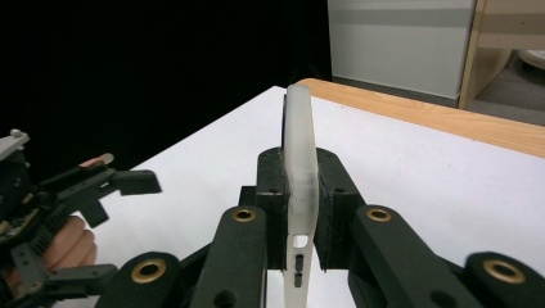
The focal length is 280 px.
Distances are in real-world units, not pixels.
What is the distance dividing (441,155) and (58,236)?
0.414 meters

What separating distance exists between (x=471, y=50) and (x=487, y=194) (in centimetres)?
120.6

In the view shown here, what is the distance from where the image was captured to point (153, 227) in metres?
0.370

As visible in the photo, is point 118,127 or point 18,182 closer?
point 18,182

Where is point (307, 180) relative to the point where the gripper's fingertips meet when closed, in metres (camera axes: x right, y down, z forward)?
(0.002, 0.002, -0.029)

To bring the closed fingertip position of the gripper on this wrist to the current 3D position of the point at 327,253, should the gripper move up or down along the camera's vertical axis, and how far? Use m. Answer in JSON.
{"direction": "down", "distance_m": 0.023}

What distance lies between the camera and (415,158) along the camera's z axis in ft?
1.177

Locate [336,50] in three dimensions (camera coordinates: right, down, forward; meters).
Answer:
(0.396, -0.634, 1.716)

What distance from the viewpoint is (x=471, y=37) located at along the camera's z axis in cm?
116.5

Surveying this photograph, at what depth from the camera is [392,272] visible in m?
0.052

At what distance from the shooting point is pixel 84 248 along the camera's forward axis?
0.247m

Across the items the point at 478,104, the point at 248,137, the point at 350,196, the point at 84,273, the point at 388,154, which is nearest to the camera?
the point at 350,196

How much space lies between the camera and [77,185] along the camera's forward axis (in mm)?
246

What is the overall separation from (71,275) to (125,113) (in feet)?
3.191

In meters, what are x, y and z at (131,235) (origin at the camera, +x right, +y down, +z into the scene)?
(-0.185, 0.109, 0.368)

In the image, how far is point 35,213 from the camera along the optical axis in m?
0.214

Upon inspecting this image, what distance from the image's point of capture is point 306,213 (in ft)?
0.270

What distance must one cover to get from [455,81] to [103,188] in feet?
4.984

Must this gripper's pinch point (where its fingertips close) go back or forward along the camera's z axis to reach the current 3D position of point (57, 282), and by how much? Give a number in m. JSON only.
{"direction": "forward", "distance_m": 0.059}

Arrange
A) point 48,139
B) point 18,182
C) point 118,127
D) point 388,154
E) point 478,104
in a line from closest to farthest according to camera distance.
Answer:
point 18,182 < point 388,154 < point 48,139 < point 118,127 < point 478,104

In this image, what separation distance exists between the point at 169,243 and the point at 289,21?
1.340m

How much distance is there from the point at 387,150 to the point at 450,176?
3.28 inches

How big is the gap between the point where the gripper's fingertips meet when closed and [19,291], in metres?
0.201

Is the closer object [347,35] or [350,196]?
[350,196]

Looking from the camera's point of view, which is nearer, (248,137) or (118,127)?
(248,137)

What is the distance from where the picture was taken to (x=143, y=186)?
0.267 meters

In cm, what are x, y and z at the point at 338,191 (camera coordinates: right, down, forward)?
(1.9, 1.1, 7.8)
